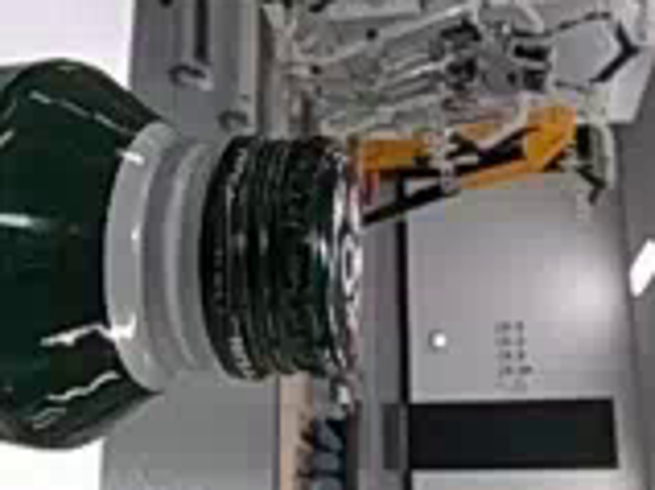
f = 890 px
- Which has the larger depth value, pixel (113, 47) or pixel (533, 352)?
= pixel (533, 352)
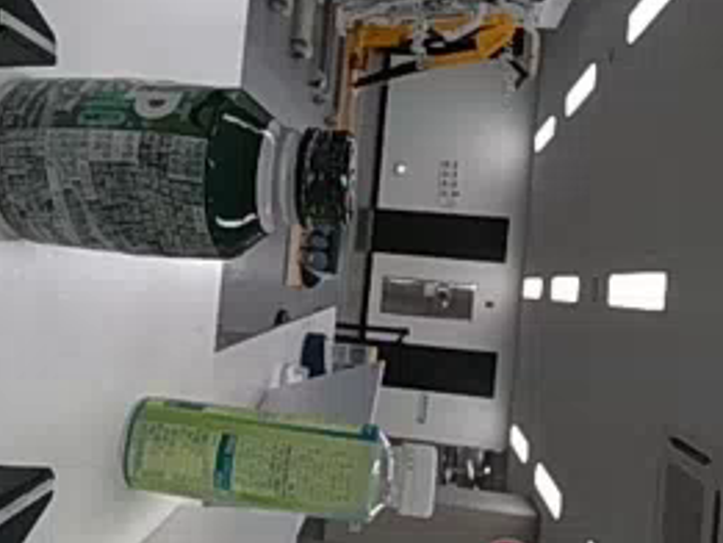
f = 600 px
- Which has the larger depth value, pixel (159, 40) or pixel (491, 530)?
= pixel (491, 530)
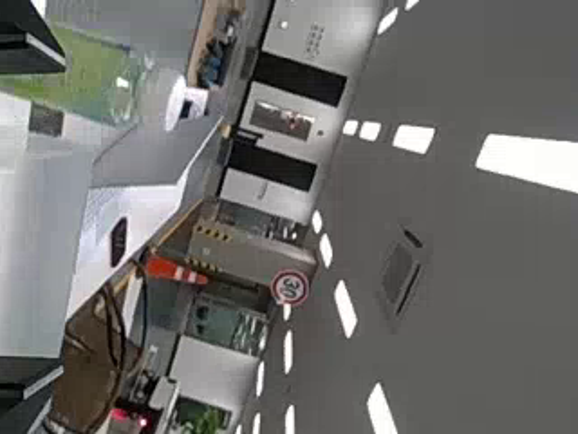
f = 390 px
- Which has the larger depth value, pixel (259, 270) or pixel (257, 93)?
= pixel (257, 93)
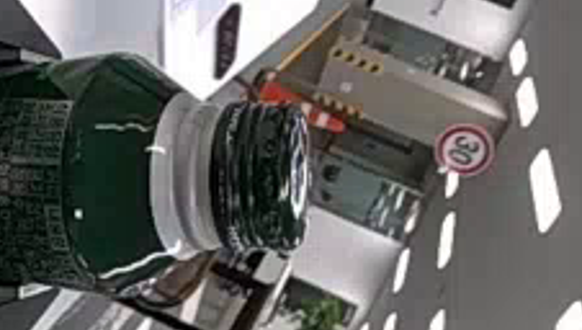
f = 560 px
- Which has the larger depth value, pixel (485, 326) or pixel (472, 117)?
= pixel (472, 117)
